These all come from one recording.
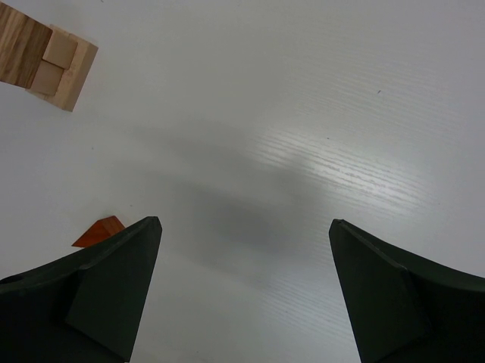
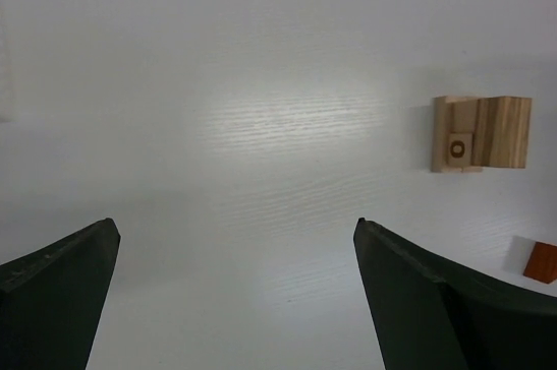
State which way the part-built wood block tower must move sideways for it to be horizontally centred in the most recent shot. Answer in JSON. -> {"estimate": "left"}
